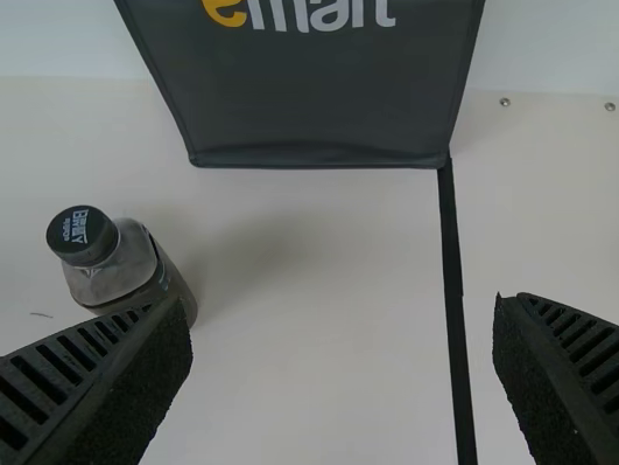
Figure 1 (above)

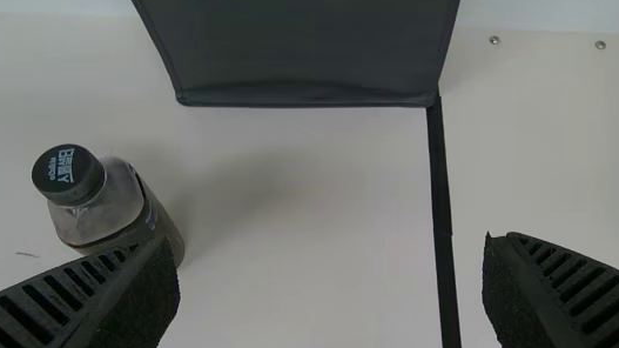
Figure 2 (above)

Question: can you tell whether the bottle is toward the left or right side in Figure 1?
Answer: Left.

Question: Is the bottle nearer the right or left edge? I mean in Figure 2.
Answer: Left.

